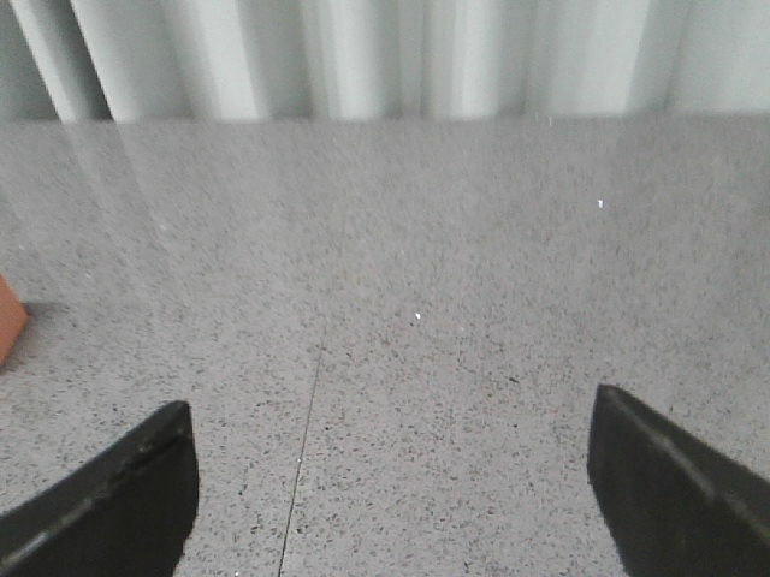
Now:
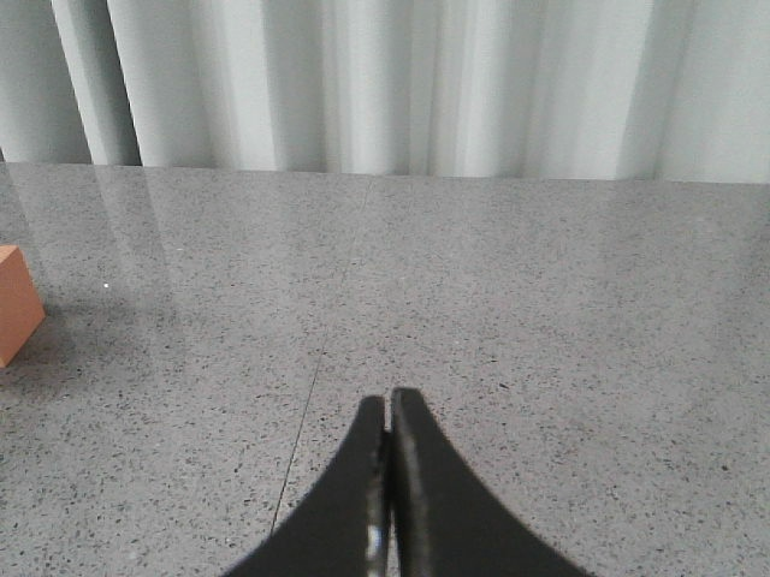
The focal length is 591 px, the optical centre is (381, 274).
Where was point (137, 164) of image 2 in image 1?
[107, 117]
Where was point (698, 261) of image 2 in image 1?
[715, 215]
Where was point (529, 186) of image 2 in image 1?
[533, 128]
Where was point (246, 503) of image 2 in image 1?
[253, 530]
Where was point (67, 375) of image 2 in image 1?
[58, 388]
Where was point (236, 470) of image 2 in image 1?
[241, 493]
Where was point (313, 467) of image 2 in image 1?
[320, 485]
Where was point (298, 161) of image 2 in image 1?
[282, 106]
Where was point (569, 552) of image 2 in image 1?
[586, 572]
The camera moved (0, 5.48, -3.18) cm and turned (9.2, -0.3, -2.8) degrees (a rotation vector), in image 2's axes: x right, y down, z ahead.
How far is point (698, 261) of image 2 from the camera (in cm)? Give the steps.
Same point in image 1: (715, 215)
Lens distortion: small
With the camera's turn undone = (715, 215) rotated by (-9.2, 0.3, 2.8) degrees = (719, 327)
Disparity in y = 327 − 261 = 66 px
Pixels from centre = 327 − 274 = 53 px
Depth = (focal length × move down − pixels from centre × move ahead) ÷ disparity = (591 × 5.48 − 53 × (-3.18)) ÷ 66 = (3238.68 − (-168.54)) ÷ 66 = 3407.22 ÷ 66 = 51.6 cm
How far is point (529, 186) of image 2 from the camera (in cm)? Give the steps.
Same point in image 1: (533, 128)
Lens distortion: small
With the camera's turn undone = (533, 128) rotated by (-9.2, 0.3, 2.8) degrees = (537, 233)
Disparity in y = 233 − 186 = 47 px
Pixels from centre = 233 − 274 = -41 px
Depth = (focal length × move down − pixels from centre × move ahead) ÷ disparity = (591 × 5.48 − (-41) × (-3.18)) ÷ 47 = (3238.68 − 130.38) ÷ 47 = 3108.3 ÷ 47 = 66.1 cm
